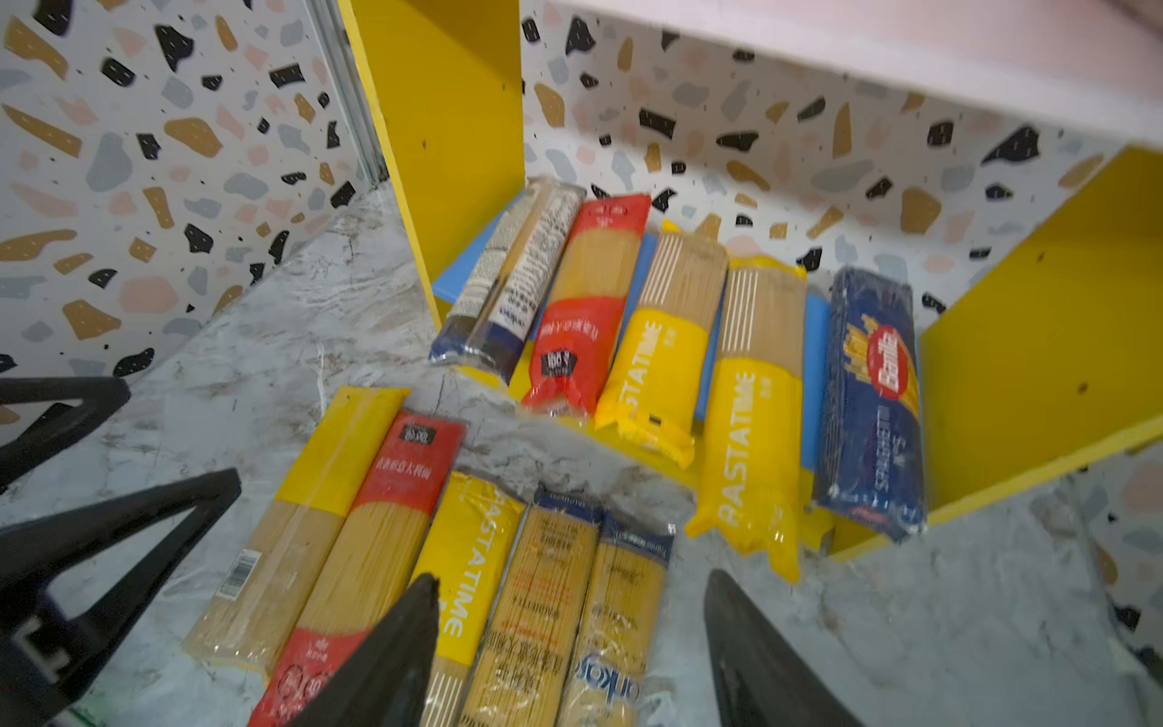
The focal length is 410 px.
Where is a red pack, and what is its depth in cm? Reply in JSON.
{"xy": [575, 344], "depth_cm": 34.4}
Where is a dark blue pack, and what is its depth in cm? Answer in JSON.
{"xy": [870, 473], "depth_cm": 29.6}
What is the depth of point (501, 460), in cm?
48.4
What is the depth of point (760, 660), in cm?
6.8
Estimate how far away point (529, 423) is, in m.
0.512
